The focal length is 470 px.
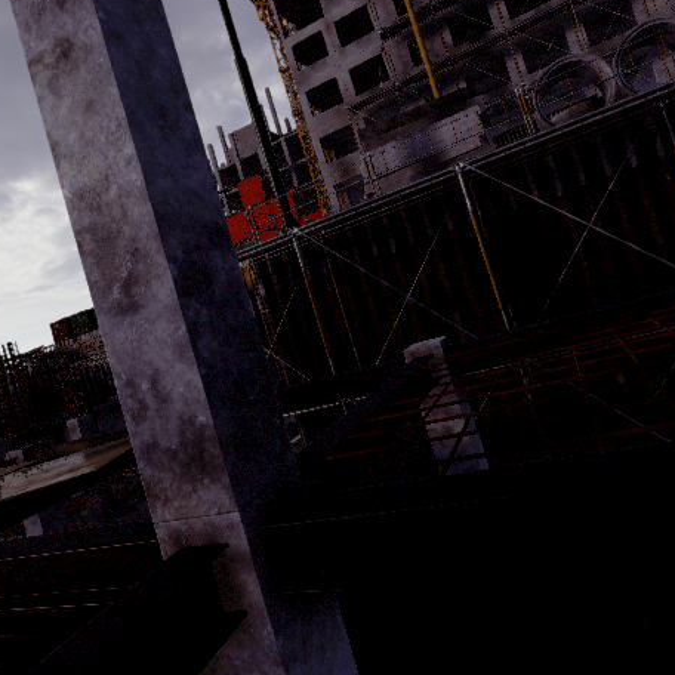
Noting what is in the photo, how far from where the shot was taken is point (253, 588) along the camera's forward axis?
261 centimetres

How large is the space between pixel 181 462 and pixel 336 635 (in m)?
1.45

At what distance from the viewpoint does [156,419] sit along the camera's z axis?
2710 mm

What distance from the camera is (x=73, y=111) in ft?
8.56

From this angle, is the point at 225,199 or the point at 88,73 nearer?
the point at 88,73

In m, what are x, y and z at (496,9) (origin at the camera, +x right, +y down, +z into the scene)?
(11.03, -22.78, 29.91)

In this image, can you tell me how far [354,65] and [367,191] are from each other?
25.3 metres

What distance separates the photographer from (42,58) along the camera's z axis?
264 centimetres

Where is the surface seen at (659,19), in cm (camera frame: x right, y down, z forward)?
(680, -672, 897)

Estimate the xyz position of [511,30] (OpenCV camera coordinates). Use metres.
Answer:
(11.36, -20.11, 28.28)

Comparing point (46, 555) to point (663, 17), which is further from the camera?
point (663, 17)

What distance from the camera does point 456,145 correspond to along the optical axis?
13.6 m

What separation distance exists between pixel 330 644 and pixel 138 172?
2.90m

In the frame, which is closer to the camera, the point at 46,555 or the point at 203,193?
the point at 203,193

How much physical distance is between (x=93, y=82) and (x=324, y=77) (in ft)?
126

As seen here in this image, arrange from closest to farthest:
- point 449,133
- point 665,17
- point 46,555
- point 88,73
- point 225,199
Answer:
point 88,73 < point 46,555 < point 665,17 < point 449,133 < point 225,199

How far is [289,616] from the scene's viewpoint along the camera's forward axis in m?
2.73

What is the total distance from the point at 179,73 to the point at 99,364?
42584 mm

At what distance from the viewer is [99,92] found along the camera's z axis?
2.51 m

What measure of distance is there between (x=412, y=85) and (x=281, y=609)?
36783 millimetres

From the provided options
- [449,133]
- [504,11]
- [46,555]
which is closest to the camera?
[46,555]

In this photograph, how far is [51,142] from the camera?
2.72 meters

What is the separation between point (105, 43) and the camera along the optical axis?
2.44 meters
